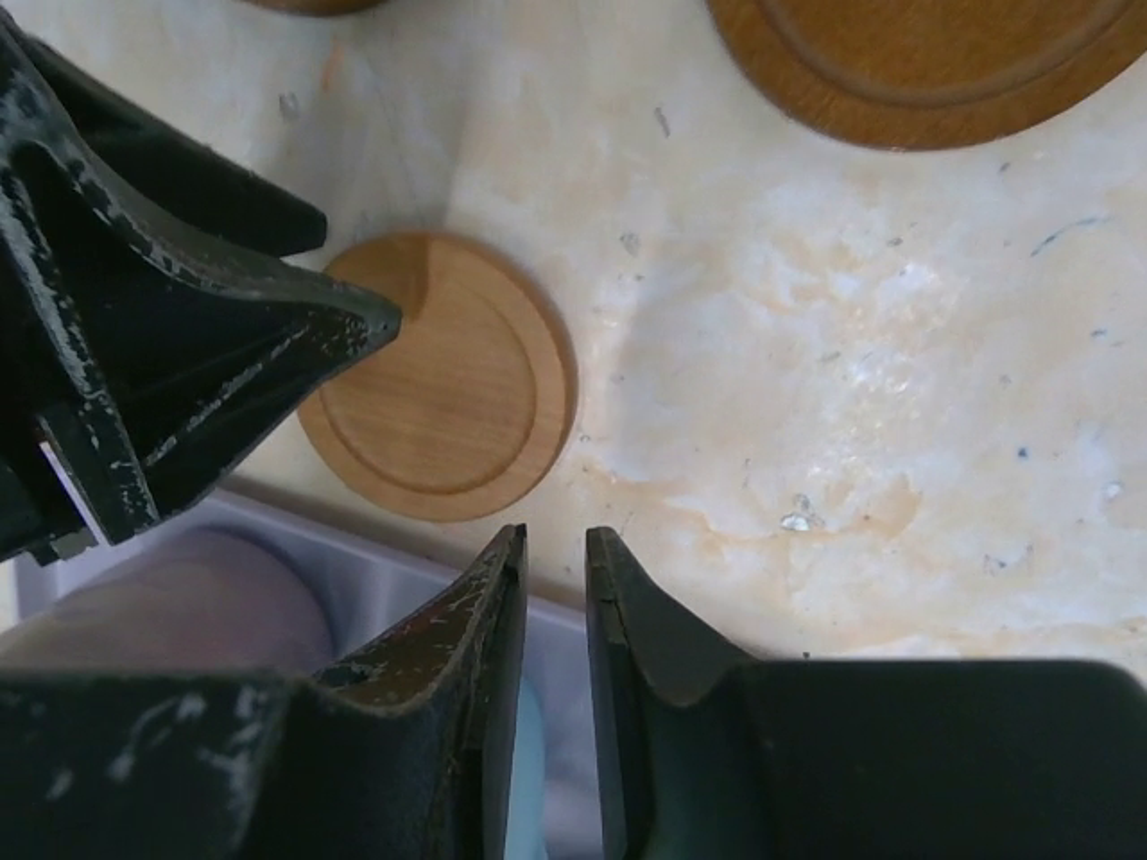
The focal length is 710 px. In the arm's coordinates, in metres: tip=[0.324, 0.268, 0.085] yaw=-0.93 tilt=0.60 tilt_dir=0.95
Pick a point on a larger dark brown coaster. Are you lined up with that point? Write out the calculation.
Larger dark brown coaster: at (932, 61)
Where the gripper would land if lowered vertically: (603, 436)
Error right in the picture: about 0.074 m
Error up in the picture: about 0.098 m
Picture right, in the arm's axes = (cos(yaw), sin(yaw)) = (cos(-0.93), sin(-0.93)) = (0.598, -0.802)
Picture up, in the arm's axes = (-sin(yaw), cos(yaw)) = (0.802, 0.598)
Move = error right * picture right + error up * picture up = 0.074 * (0.598, -0.802) + 0.098 * (0.802, 0.598) = (0.123, -0.001) m
New position = tip + move = (0.324, 0.268) + (0.123, -0.001) = (0.447, 0.267) m
Distance to move = sqrt(0.123^2 + (-0.001)^2) = 0.123 m
Lined up (within 0.02 m)? 0.123 >= 0.02, so no
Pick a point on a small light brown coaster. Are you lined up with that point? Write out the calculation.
Small light brown coaster: at (450, 384)
Where the gripper would land if lowered vertically: (603, 436)
Error right in the picture: about -0.045 m
Error up in the picture: about 0.015 m
Picture right, in the arm's axes = (cos(yaw), sin(yaw)) = (cos(-0.93), sin(-0.93)) = (0.598, -0.802)
Picture up, in the arm's axes = (-sin(yaw), cos(yaw)) = (0.802, 0.598)
Move = error right * picture right + error up * picture up = -0.045 * (0.598, -0.802) + 0.015 * (0.802, 0.598) = (-0.015, 0.045) m
New position = tip + move = (0.324, 0.268) + (-0.015, 0.045) = (0.309, 0.313) m
Distance to move = sqrt((-0.015)^2 + 0.045^2) = 0.047 m
Lined up (within 0.02 m)? 0.047 >= 0.02, so no
